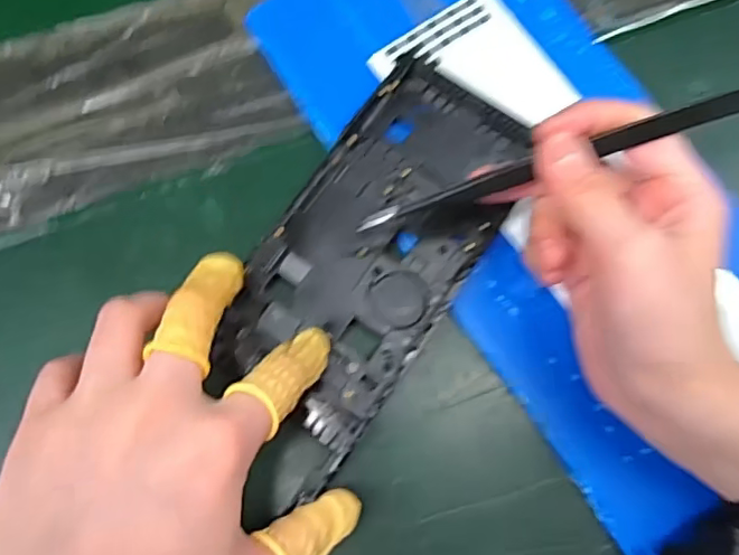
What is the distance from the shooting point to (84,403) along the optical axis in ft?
0.60

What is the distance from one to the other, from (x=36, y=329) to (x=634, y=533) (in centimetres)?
24.1

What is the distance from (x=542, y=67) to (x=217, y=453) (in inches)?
8.53

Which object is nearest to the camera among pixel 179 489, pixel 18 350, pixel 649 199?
pixel 179 489

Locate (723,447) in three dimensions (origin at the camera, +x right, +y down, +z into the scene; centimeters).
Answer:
(11.5, 5.5, 21.3)

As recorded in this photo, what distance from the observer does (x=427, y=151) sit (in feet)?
0.90

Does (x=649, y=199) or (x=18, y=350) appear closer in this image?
(x=649, y=199)

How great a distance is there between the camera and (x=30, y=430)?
0.600 ft

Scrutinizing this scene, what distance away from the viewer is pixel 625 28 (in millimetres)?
312

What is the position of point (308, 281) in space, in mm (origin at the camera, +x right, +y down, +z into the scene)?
(-24, 2, 258)

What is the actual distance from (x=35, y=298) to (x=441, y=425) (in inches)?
6.68

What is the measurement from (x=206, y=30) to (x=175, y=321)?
159mm

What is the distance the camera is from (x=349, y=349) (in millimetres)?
252

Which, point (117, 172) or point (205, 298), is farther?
point (117, 172)

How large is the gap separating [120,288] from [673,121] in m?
0.22

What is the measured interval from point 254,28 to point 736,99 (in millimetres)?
194

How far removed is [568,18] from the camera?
0.30 m

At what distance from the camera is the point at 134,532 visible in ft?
0.51

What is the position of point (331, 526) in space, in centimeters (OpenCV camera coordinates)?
(-1.2, 7.8, 20.7)

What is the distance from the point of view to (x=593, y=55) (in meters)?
0.30

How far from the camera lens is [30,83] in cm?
28.4

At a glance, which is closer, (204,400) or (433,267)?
(204,400)

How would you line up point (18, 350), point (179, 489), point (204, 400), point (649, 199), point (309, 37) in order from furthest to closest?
point (309, 37) → point (18, 350) → point (649, 199) → point (204, 400) → point (179, 489)
